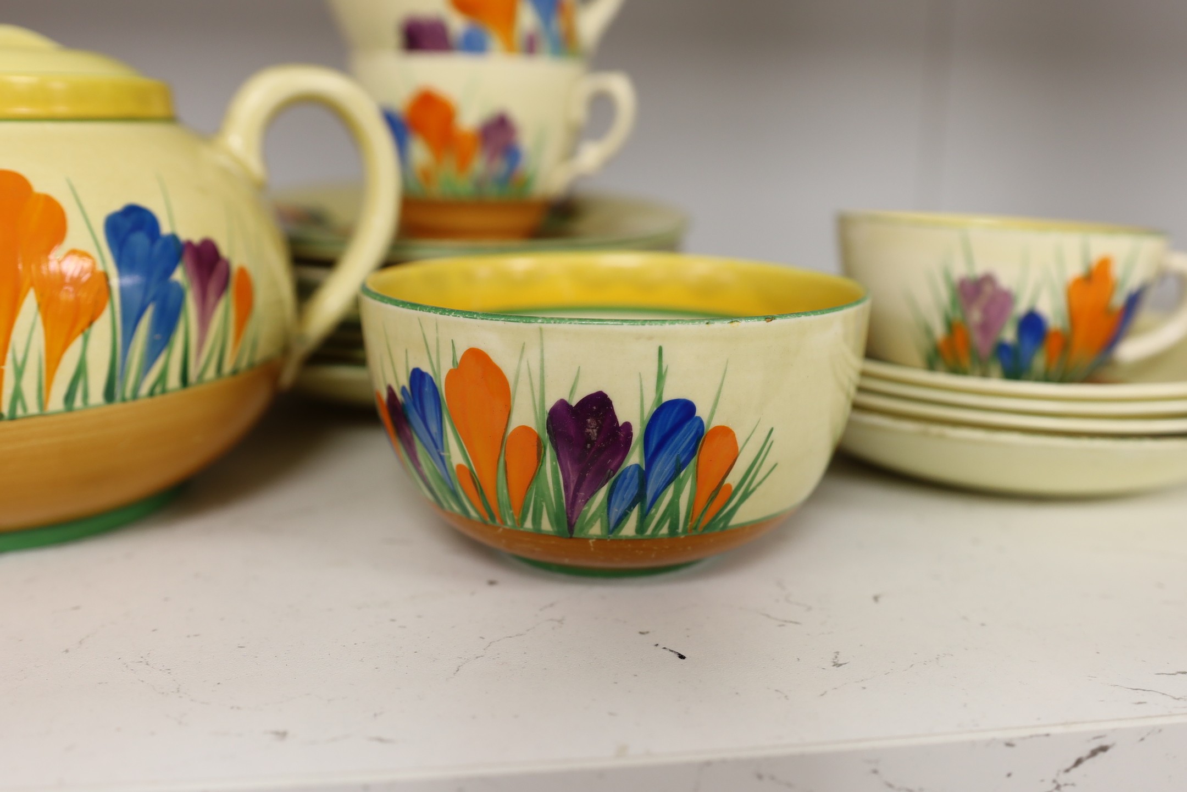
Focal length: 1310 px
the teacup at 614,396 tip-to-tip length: 9.9 centimetres
